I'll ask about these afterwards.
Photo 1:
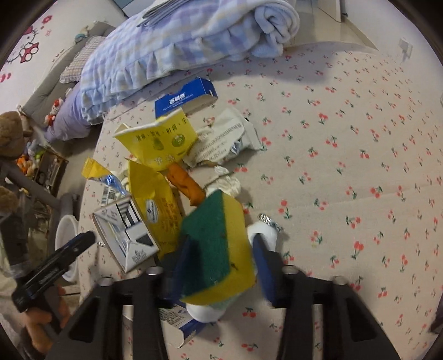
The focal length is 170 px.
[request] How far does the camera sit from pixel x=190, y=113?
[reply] 9.6 in from the camera.
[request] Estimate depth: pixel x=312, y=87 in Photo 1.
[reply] Around 7.3 in.
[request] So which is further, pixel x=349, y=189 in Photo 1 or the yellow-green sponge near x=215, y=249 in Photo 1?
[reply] It's pixel x=349, y=189 in Photo 1.
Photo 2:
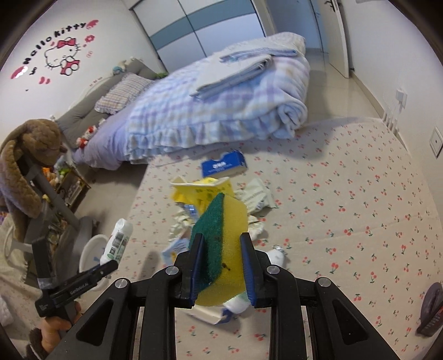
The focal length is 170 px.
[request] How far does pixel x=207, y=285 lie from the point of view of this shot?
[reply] It's about 3.4 in away.
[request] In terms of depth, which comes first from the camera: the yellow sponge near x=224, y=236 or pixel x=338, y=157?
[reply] It's the yellow sponge near x=224, y=236.
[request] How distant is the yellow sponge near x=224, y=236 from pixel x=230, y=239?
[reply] I get 0.2 in.
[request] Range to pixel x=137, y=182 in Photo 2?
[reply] 42.8 in or so.
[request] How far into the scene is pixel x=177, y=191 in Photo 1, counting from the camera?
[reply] Looks like 8.2 in.
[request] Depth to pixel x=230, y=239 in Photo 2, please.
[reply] 4.3 in.
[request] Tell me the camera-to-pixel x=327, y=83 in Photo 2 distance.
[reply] Approximately 46.7 in.
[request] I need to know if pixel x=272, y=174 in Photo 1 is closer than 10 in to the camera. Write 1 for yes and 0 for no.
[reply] 1
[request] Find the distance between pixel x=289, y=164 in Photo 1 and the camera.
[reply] Maybe 6.8 in.
